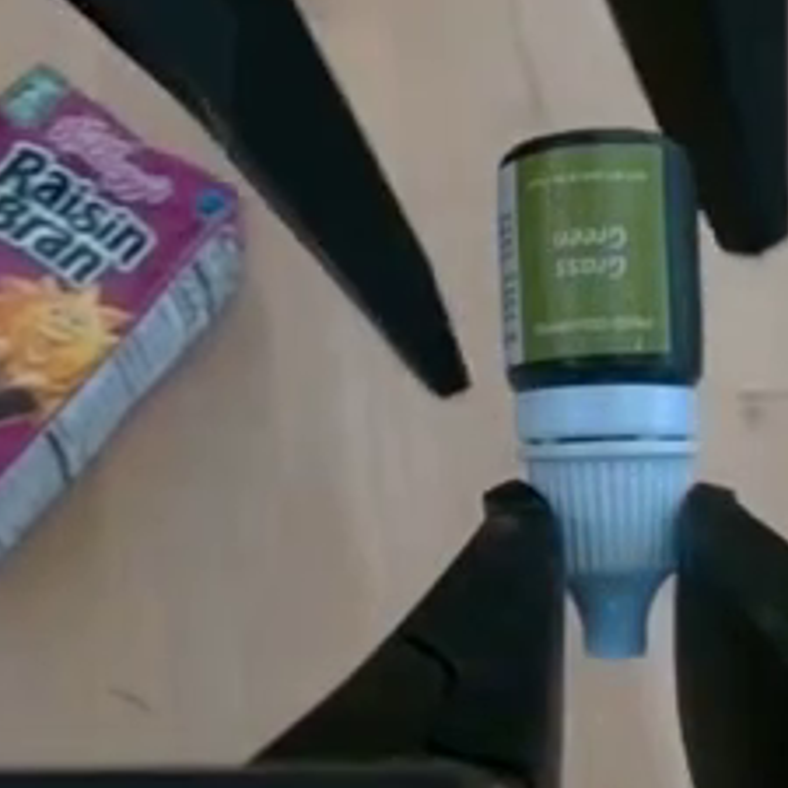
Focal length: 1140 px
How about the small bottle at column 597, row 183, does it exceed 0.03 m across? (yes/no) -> No
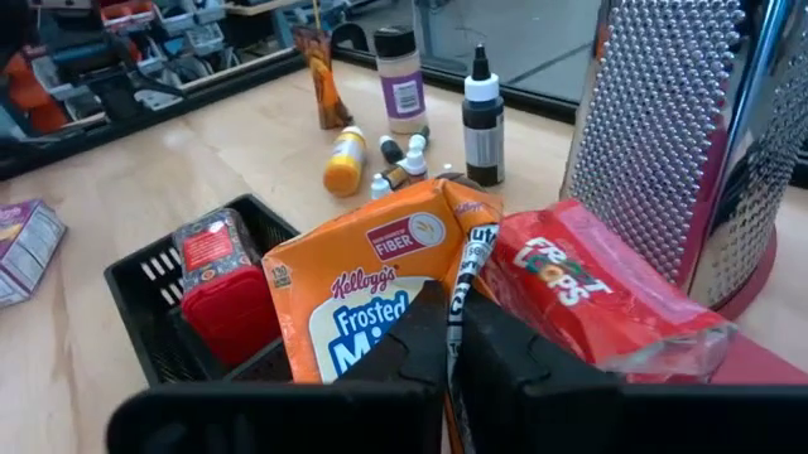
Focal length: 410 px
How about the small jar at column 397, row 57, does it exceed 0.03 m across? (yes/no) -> Yes
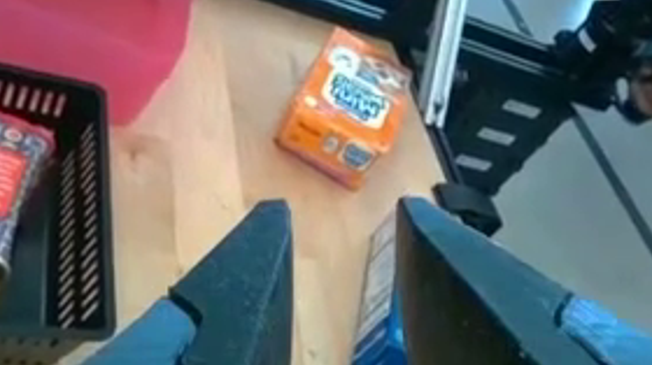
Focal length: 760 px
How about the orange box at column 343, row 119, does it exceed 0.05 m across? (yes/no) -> Yes
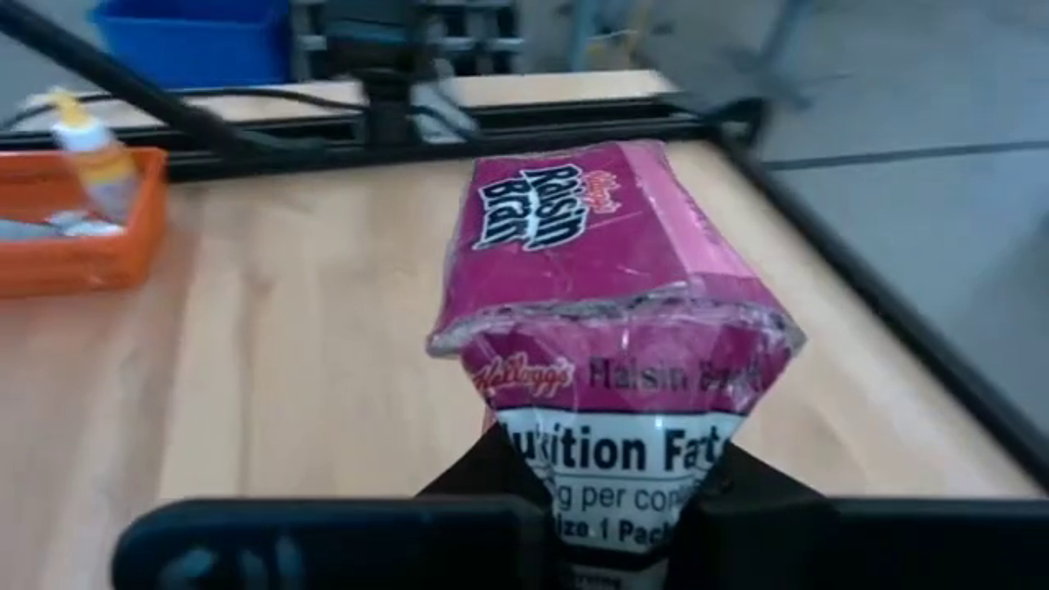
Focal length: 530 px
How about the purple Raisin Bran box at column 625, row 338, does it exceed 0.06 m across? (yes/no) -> No
